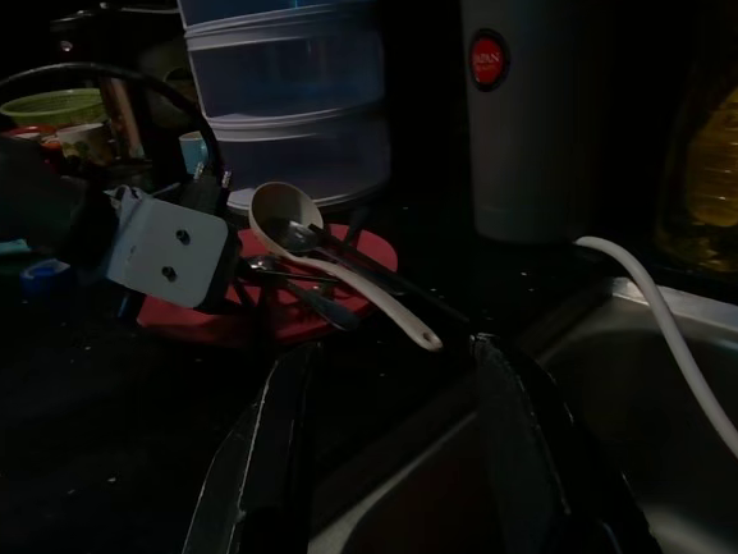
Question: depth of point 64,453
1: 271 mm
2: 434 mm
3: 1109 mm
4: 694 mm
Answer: 1

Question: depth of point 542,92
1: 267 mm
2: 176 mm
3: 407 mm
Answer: 3

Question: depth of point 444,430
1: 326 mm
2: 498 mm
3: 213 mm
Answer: 1

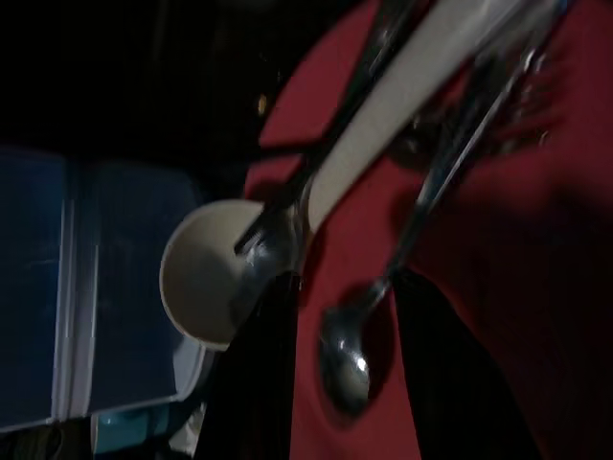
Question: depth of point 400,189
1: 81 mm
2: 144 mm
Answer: 2

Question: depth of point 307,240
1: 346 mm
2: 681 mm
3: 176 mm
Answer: 3

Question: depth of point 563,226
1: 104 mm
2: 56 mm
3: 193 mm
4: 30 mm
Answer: 1

